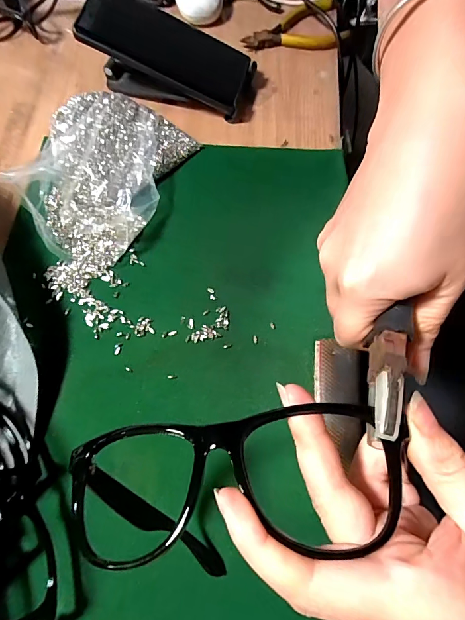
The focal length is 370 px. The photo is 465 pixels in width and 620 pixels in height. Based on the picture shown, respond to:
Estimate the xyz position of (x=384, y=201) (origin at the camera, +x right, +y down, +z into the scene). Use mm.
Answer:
(63, -45, 154)

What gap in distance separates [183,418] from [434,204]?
0.222 meters

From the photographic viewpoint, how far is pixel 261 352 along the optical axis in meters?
0.301

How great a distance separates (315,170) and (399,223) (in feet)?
0.772

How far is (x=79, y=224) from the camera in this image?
33.8cm

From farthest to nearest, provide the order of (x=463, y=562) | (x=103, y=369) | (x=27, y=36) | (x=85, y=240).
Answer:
1. (x=27, y=36)
2. (x=85, y=240)
3. (x=103, y=369)
4. (x=463, y=562)

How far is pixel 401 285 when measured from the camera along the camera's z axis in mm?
150

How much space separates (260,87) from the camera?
41.1 centimetres

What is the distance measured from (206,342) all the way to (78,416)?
115mm

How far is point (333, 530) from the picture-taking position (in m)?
0.135

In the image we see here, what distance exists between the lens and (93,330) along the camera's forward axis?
0.309 meters

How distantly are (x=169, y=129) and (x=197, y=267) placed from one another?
0.147m

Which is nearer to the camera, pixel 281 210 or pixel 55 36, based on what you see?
pixel 281 210

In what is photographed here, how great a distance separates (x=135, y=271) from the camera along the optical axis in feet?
1.074

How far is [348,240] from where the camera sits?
0.526 ft

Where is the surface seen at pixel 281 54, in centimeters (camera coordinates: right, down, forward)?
(5.5, -29.2, 42.3)

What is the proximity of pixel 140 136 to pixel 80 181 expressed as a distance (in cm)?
7.2

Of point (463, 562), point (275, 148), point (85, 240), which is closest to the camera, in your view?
point (463, 562)

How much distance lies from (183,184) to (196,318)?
0.138m

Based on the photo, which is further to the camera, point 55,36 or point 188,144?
point 55,36

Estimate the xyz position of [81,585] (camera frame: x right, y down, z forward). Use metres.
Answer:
(-0.102, 0.186, 0.249)

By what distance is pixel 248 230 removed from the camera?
1.126 feet

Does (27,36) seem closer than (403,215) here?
No
